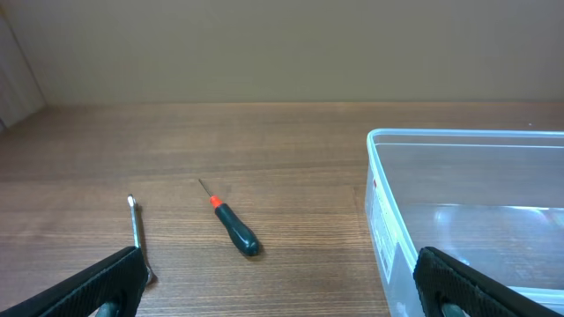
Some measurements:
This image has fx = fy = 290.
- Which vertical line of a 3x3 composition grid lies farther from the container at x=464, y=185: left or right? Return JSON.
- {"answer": "left"}
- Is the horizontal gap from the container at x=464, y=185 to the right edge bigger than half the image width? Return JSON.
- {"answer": "no"}
